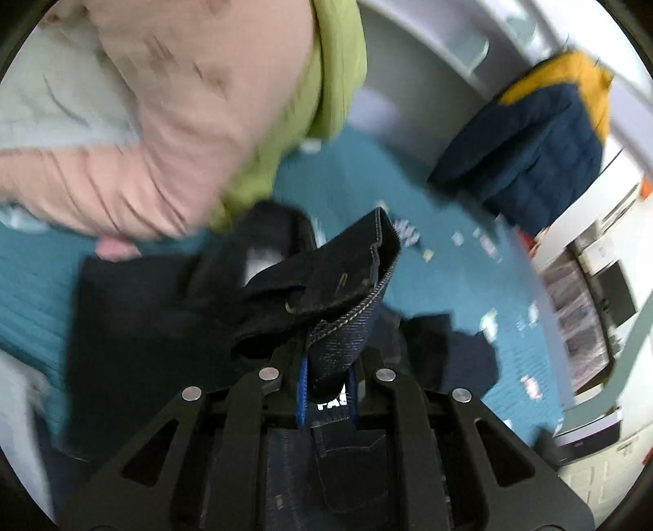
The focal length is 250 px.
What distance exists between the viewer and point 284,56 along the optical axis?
17.3 centimetres

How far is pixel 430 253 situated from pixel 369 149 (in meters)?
0.376

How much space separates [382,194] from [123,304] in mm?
549

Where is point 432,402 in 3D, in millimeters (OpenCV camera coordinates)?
(35, 45, 68)

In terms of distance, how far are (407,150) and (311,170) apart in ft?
1.741

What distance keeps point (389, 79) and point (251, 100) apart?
661 millimetres

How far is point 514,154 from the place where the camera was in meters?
0.468

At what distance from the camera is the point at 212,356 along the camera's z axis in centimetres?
20.7

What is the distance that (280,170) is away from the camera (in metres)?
0.442

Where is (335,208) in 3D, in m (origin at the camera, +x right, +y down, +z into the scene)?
(0.018, -0.103, 0.456)

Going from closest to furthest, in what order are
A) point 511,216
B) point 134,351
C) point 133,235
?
1. point 134,351
2. point 133,235
3. point 511,216

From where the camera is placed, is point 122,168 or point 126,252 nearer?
point 122,168

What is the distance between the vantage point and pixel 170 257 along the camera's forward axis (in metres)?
0.232

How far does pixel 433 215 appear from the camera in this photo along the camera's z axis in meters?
0.654

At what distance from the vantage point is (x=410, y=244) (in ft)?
1.687

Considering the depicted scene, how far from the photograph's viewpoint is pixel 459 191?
0.642 metres

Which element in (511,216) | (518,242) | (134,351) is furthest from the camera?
(518,242)

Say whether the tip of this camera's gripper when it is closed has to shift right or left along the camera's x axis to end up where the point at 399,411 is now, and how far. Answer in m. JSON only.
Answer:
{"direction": "right", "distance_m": 0.021}

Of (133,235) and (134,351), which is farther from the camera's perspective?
(133,235)

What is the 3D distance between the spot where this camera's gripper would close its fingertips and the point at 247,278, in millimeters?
146

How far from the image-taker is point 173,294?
216 mm

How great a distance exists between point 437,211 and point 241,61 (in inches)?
26.49

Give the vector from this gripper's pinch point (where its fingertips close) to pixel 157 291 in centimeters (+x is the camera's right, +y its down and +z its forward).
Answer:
(-16.5, -0.9, 7.7)

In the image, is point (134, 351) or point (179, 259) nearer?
point (134, 351)

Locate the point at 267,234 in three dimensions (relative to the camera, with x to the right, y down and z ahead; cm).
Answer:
(-6.7, -3.5, 28.8)

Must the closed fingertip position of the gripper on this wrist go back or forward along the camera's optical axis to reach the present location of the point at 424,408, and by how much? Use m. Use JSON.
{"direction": "back", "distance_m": 0.071}

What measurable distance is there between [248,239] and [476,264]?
64.8 cm
